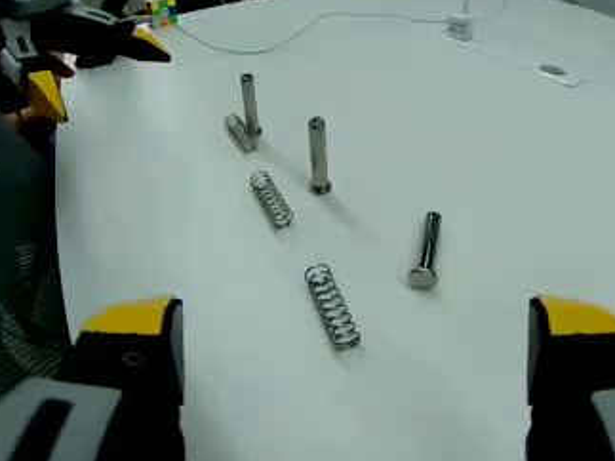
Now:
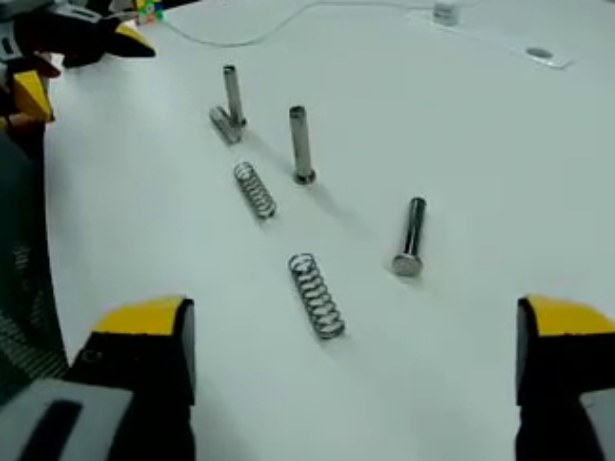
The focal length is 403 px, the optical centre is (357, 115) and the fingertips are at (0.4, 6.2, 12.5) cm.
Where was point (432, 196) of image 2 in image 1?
[446, 211]
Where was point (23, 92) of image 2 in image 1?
[37, 91]
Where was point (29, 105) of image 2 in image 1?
[42, 104]
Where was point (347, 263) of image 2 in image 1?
[362, 275]
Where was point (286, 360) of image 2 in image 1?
[298, 369]
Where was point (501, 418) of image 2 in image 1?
[508, 424]
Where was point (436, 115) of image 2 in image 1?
[451, 129]
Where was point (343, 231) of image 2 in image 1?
[358, 243]
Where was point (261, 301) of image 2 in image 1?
[275, 311]
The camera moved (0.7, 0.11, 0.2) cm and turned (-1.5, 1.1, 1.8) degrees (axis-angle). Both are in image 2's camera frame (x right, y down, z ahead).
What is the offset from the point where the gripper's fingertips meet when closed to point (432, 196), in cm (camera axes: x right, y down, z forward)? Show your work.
In image 1: (446, 211)
Lens distortion: small
Without the rotation = (446, 211) rotated by (1.5, -1.1, -1.8) degrees = (440, 197)
Parallax in x = 440 - 432 = 8 px, too small to triangulate
Estimated depth ≈ 27.5 cm
Right of the camera ≈ 5.2 cm
Down from the camera ≈ 5.7 cm
From the fingertips = (right, down, depth) - fingertips = (5.2, 5.7, 27.5) - (0.4, 6.2, 12.5) = (4.8, -0.5, 15.0) cm
Between the fingers? no
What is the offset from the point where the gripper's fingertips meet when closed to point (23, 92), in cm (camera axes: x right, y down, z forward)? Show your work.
In image 1: (37, 91)
Lens distortion: too large to triangulate
Estimated depth ≈ 20.6 cm
Right of the camera ≈ -23.0 cm
Down from the camera ≈ -1.6 cm
From the fingertips = (right, down, depth) - fingertips = (-23.0, -1.6, 20.6) - (0.4, 6.2, 12.5) = (-23.4, -7.8, 8.1) cm
Between the fingers? no
